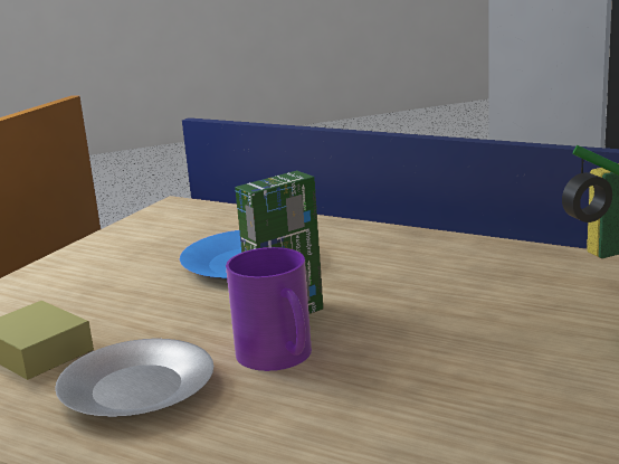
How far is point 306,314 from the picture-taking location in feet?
3.445

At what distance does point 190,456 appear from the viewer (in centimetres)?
89.1

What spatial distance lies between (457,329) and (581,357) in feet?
0.489

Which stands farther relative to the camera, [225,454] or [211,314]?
[211,314]

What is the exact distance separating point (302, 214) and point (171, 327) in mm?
219

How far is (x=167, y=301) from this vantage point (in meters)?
1.238

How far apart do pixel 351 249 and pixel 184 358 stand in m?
0.389

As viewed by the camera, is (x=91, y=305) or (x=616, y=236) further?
(x=91, y=305)

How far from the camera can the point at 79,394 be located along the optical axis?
3.276 ft

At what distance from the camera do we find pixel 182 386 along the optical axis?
1008mm

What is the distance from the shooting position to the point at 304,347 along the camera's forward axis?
1052 millimetres

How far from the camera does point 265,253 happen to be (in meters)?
1.082

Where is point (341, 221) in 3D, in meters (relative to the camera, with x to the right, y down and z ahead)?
(0.051, -0.016, 1.484)

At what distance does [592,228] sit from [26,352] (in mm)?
668

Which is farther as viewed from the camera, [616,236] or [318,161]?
[318,161]

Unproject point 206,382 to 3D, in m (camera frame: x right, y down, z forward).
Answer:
(-0.110, 0.160, 0.985)

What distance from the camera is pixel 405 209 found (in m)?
1.523
